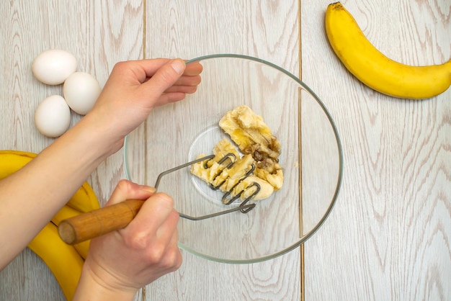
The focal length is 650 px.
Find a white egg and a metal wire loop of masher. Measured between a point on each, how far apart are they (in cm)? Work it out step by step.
White egg: at (54, 66), depth ≈ 78.7 cm
Metal wire loop of masher: at (240, 207), depth ≈ 75.0 cm
Offset across the image ≈ 27.9 cm
Depth offset = 78.7 - 75.0 = 3.7 cm
Straight-line distance = sqrt(offset across the image^2 + depth offset^2) = sqrt(27.9^2 + 3.7^2) = 28.1 cm
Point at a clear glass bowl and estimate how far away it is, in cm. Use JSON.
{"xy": [202, 136], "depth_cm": 79.3}
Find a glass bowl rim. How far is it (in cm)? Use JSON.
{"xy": [339, 163], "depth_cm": 73.5}
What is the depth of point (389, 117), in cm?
82.5
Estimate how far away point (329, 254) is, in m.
0.807
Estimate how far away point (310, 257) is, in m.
0.806
